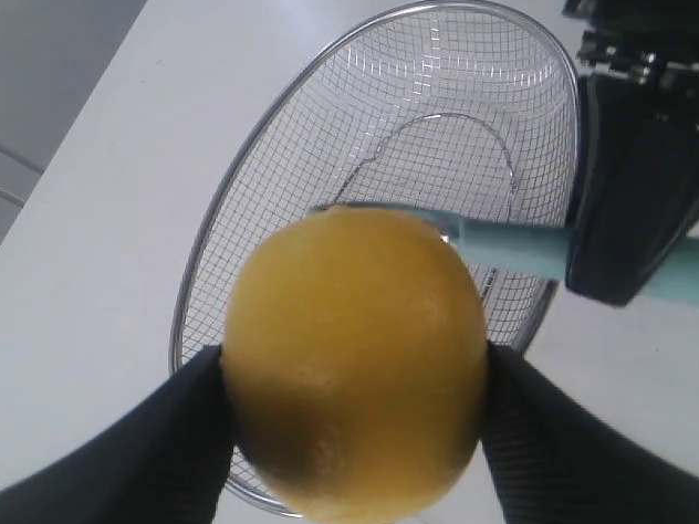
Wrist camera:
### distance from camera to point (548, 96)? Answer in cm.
31.1 centimeters, roughly.

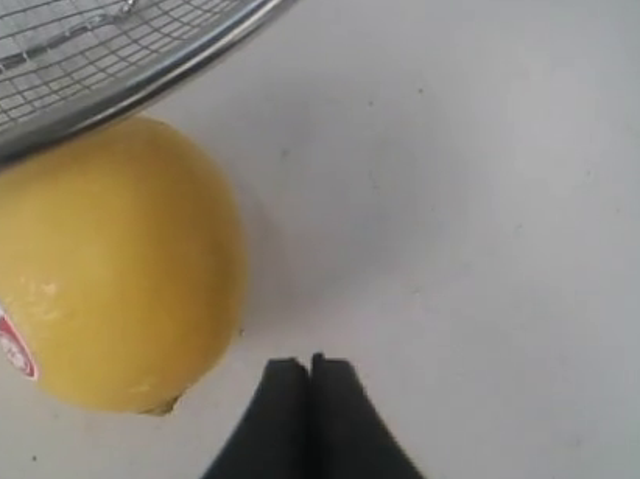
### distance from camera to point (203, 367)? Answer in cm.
16.5 centimeters, roughly.

